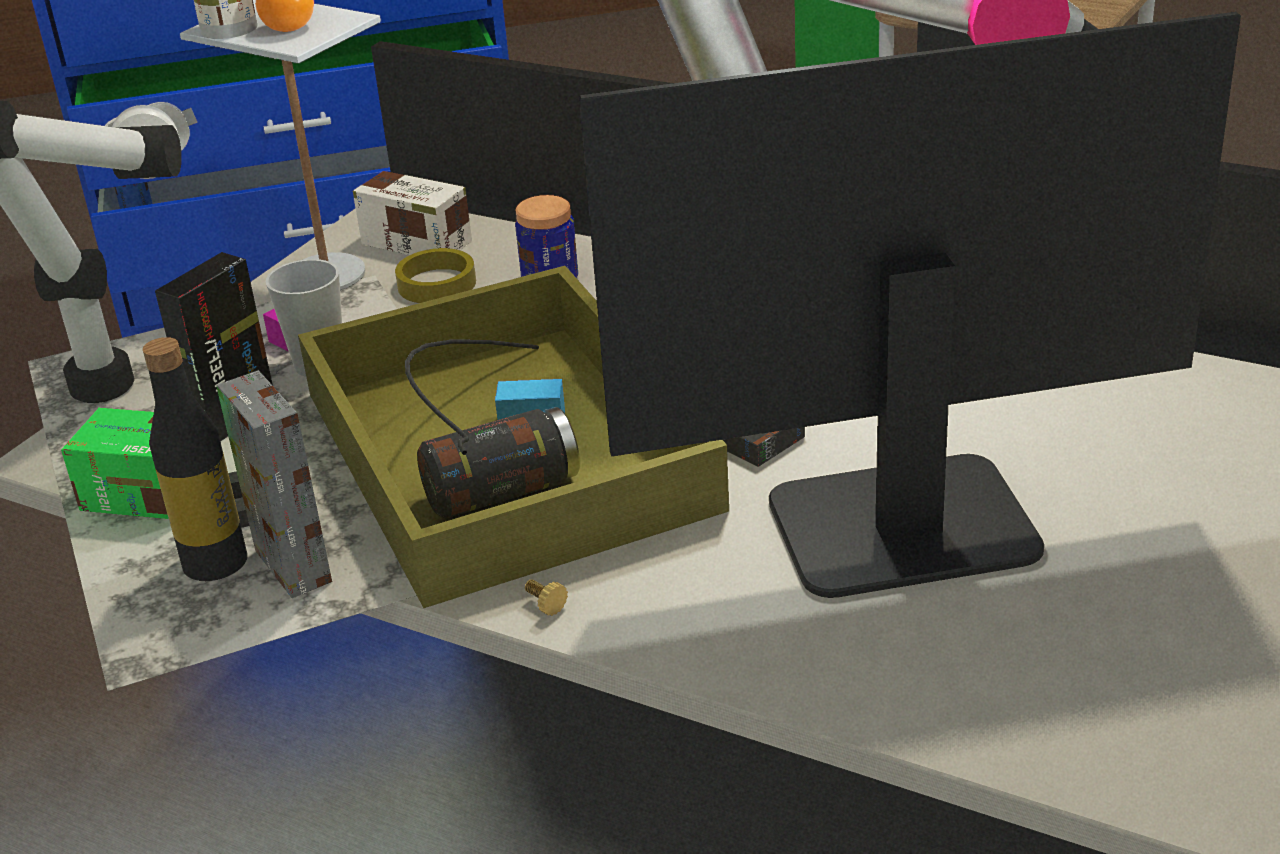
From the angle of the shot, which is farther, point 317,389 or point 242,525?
point 317,389

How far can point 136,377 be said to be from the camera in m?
1.84

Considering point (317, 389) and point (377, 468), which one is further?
point (317, 389)

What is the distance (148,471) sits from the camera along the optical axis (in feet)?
5.19

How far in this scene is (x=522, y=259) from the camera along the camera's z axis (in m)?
1.94

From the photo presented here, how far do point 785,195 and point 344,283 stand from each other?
2.632 ft

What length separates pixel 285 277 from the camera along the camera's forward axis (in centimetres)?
180.8

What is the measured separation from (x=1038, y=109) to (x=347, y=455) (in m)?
0.74

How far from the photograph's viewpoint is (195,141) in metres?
2.60

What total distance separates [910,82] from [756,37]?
313.3 cm

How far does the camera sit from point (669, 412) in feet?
4.64

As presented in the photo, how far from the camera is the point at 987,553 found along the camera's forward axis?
1476mm

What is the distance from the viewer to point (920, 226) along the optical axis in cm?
136.1

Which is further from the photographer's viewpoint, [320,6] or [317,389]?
[320,6]

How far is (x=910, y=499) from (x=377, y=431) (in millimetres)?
562

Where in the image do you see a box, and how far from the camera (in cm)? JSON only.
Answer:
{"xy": [214, 328], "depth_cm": 167.1}

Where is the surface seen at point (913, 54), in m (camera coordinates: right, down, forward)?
(0.209, -0.285, 1.283)

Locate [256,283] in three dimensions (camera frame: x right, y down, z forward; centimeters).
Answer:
(-45.9, -17.2, 200.9)
